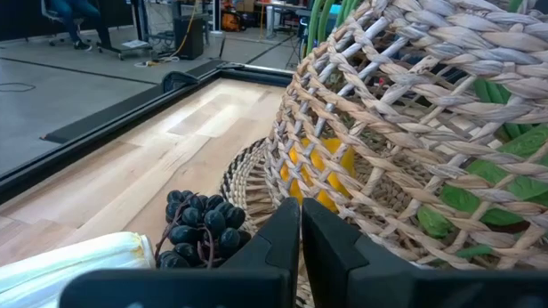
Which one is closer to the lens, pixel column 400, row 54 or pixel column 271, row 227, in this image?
Pixel column 271, row 227.
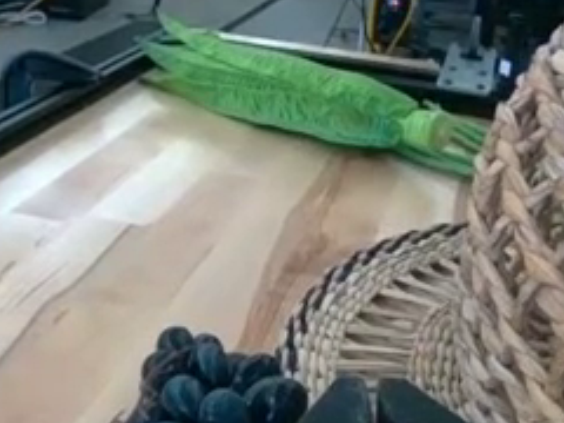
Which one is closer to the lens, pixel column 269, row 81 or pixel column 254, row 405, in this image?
Pixel column 254, row 405.
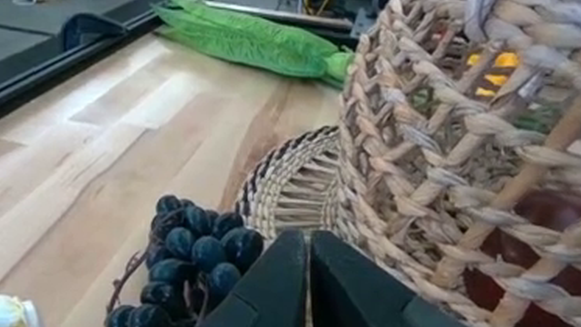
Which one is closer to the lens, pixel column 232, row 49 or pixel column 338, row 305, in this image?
Pixel column 338, row 305.
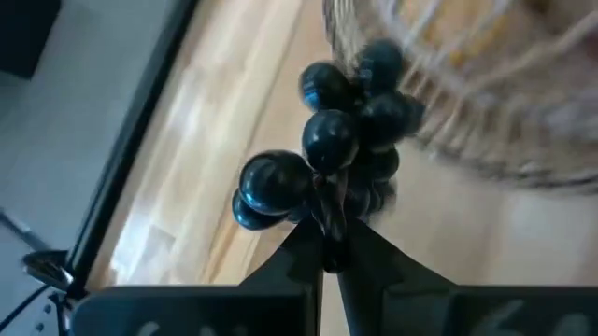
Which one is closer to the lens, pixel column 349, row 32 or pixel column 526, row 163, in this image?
Pixel column 526, row 163.
